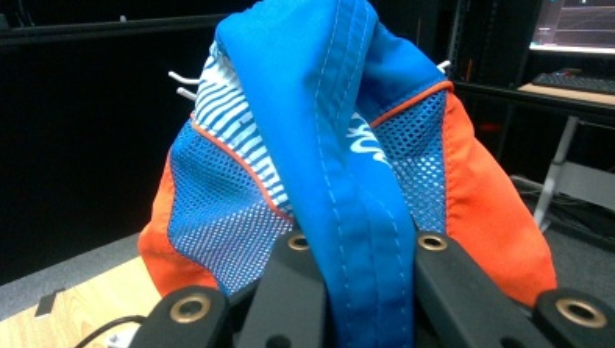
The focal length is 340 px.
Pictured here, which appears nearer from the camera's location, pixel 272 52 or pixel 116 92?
pixel 272 52

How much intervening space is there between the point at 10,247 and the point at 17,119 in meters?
0.466

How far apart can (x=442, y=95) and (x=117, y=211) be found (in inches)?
61.55

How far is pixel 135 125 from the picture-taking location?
133.8cm

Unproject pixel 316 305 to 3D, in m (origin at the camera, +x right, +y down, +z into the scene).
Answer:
(0.002, 0.023, 0.059)

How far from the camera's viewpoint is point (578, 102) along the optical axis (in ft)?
2.913

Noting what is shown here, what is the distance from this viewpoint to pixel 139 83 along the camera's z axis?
129.5cm

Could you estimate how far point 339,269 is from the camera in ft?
0.219

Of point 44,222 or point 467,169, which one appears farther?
point 44,222

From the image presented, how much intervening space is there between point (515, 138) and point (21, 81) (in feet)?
7.702

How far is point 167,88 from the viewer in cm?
137.2

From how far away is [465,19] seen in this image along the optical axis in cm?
182.8

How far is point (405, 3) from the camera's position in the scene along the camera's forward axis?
1.595 m

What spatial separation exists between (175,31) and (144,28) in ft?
0.499

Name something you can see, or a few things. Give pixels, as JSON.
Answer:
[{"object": "cap", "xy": [350, 167]}]

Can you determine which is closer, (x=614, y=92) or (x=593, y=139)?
(x=614, y=92)

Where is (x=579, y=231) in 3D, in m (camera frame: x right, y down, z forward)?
(1.340, 0.284, 1.631)

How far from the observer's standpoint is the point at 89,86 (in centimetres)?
119.0
